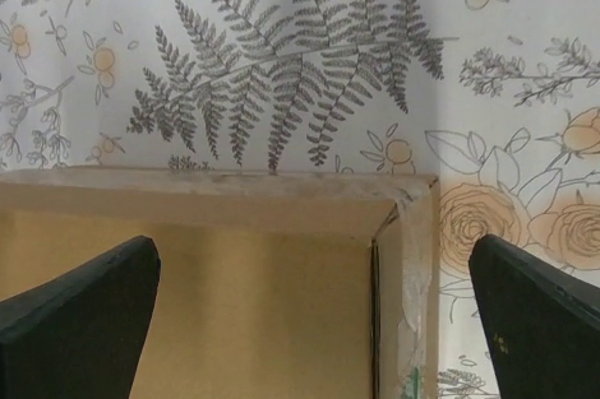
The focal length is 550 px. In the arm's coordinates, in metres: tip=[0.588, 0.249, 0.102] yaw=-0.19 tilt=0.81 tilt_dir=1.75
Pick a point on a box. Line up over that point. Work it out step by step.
Box: pixel (282, 390)
Spot straight below the gripper: (313, 244)
Error right in the image ≈ -0.007 m
Error up in the image ≈ -0.040 m
Image right, in the arm's axes = (cos(yaw), sin(yaw)) = (cos(-0.19), sin(-0.19)) = (0.982, -0.189)
Image up, in the arm's axes = (-sin(yaw), cos(yaw)) = (0.189, 0.982)
Move = error right * image right + error up * image up = -0.007 * (0.982, -0.189) + (-0.040) * (0.189, 0.982) = (-0.014, -0.038) m
Target = tip + move = (0.588, 0.249) + (-0.014, -0.038) = (0.574, 0.211) m
Distance to move = sqrt((-0.014)^2 + (-0.038)^2) = 0.040 m
Lined up already (within 0.02 m)? 0.040 >= 0.02, so no
